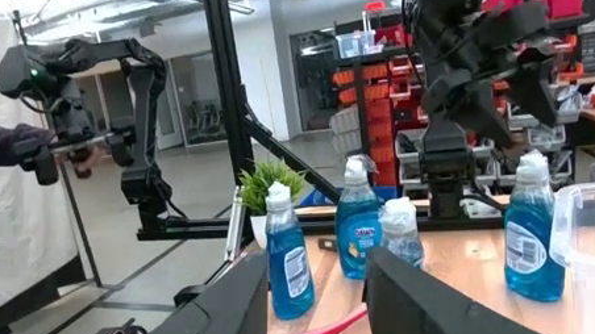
### What's the z-distance of the point at column 234, row 236 from the camera (m)? Digits only.
0.8

### What's the z-distance of the point at column 411, row 242 from the camera (m)? Digits only.
0.4

### What's the z-distance of the point at column 162, row 288 from the camera (m)? Digits only.
2.5

